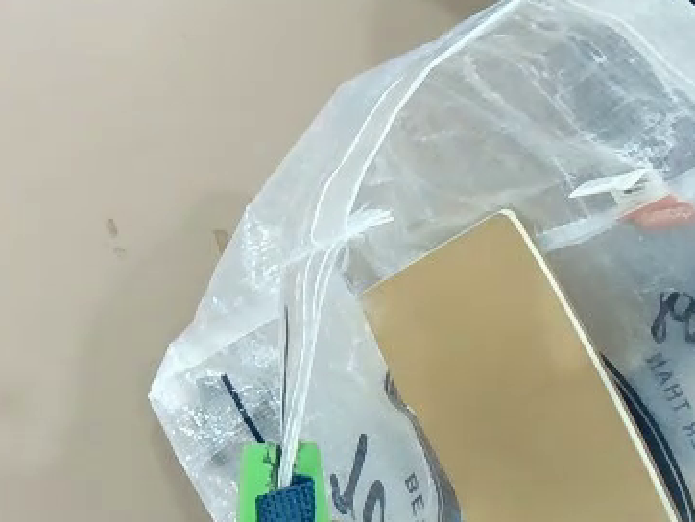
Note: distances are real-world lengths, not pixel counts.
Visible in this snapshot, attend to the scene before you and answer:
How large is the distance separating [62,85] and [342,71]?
0.557 feet

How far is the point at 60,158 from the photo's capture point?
36.0cm

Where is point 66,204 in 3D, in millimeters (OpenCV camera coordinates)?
(-152, -33, 355)

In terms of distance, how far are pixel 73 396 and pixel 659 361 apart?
27.4 cm

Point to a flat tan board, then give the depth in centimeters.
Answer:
(536, 413), 21.9 centimeters

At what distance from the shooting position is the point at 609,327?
229 millimetres

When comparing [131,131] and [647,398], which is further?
[131,131]

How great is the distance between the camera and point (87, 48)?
0.380 meters

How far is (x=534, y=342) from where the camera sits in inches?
8.47

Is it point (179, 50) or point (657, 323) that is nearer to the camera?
point (657, 323)

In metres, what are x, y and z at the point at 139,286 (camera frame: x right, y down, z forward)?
(-0.110, 0.013, 0.356)

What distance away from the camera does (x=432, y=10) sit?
457 mm

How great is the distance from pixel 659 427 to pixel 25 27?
0.392 metres

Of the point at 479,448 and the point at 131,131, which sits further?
the point at 131,131

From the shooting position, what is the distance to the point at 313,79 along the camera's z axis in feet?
1.368

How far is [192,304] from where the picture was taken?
36.3cm

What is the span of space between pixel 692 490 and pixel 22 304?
1.064ft

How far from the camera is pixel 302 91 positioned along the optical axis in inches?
16.24
